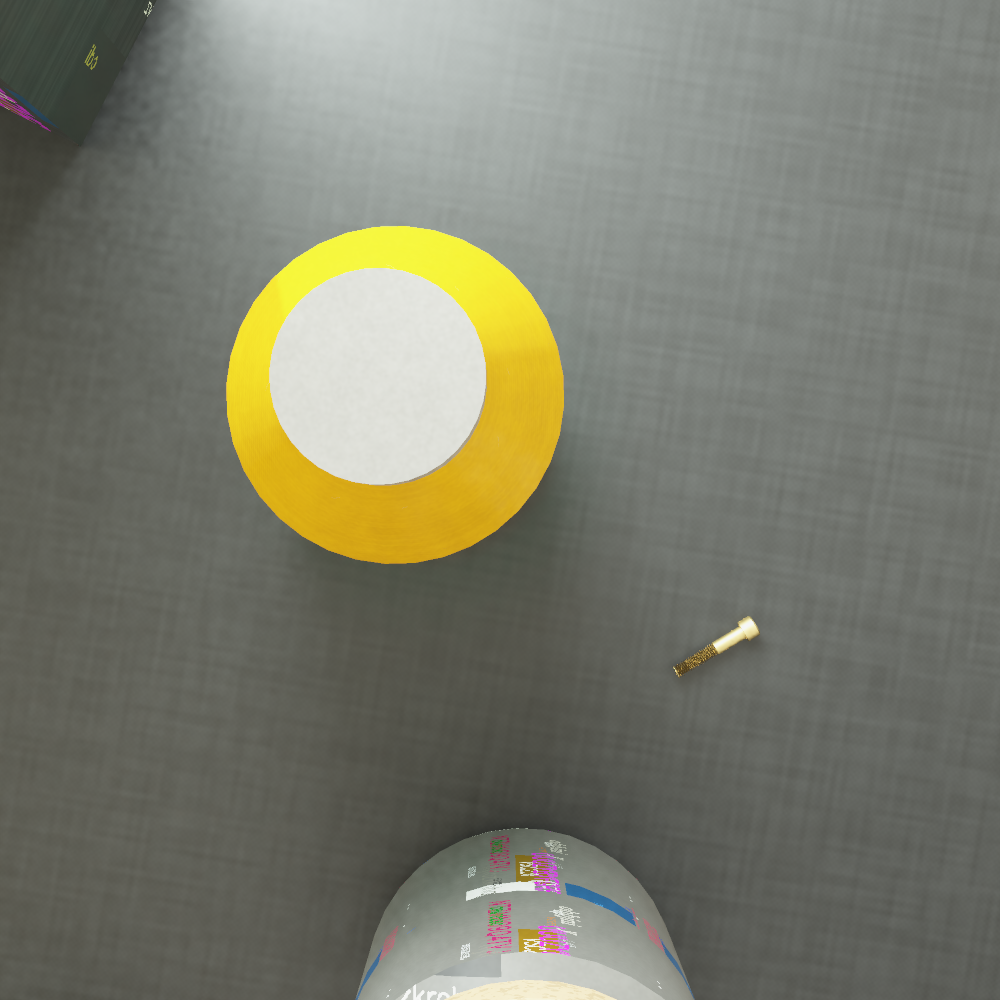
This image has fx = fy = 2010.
### What's the distance from my viewpoint to the spot at pixel x=317, y=444?
27.8 centimetres.

### Which sits in front relative to the camera, the bolt at x=720, y=645 or the bottle at x=395, y=394?
The bottle.

### Where along the depth axis is the spot at pixel x=706, y=54, counting from the camera?
42.9 centimetres.

### Quick one: depth of the spot at pixel x=854, y=920?
42.8 centimetres.

### depth from camera for the spot at pixel x=57, y=79
39.1 centimetres.

### Range to the spot at pixel x=784, y=991?
42.8 centimetres.

### Where along the depth axis is the spot at pixel x=886, y=942, counting from the camera?
42.8 centimetres.

